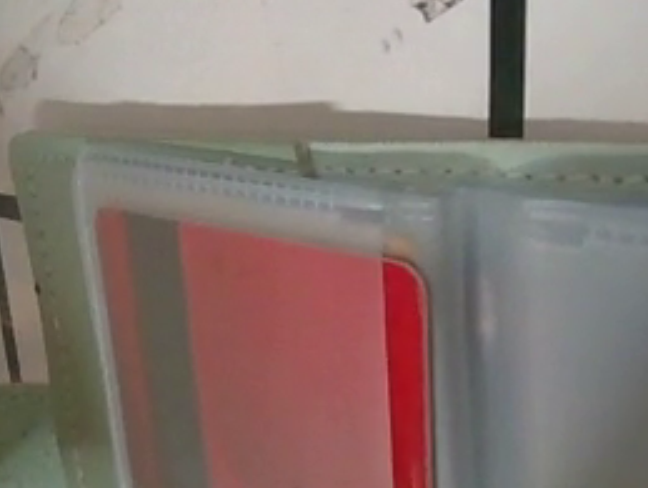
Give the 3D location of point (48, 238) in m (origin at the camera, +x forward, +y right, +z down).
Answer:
(0.147, -0.039, 0.000)

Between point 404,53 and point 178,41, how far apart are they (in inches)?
1.37

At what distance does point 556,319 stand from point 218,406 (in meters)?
0.05

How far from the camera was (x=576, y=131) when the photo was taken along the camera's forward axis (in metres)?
0.09

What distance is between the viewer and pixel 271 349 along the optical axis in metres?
0.12

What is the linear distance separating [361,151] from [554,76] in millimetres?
24

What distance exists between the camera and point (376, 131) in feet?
0.35

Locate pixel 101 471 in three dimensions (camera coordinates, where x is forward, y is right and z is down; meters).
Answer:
(0.150, -0.034, 0.035)

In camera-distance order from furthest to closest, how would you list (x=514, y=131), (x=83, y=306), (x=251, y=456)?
(x=83, y=306) > (x=251, y=456) > (x=514, y=131)

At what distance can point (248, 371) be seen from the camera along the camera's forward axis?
118 millimetres

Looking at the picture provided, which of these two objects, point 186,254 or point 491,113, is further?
point 186,254

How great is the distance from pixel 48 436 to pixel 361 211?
0.270 ft

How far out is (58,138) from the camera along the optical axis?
0.14m

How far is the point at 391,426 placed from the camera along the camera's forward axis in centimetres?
10.3

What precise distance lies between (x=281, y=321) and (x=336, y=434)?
14 millimetres

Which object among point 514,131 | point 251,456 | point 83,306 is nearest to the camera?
point 514,131

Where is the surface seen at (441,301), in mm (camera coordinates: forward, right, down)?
(95, 11, 6)

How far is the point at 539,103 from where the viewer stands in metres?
0.09

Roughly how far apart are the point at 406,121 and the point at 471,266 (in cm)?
1.8

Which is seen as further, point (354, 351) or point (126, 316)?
point (126, 316)

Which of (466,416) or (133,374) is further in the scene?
(133,374)

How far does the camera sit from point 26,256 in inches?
6.35

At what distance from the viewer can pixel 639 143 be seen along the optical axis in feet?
0.28
